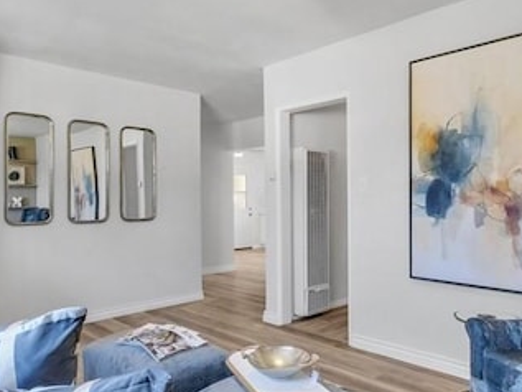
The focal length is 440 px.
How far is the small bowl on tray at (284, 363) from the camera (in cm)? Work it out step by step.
Endpoints: (241, 356), (318, 357)
Actual size ≈ 30.4 cm
Apparent size = √((318 - 241)² + (357 - 356)²) = 77 px
Distance from the camera = focal length × actual size / apparent size = 440 × 30.4 / 77 = 173.7 cm
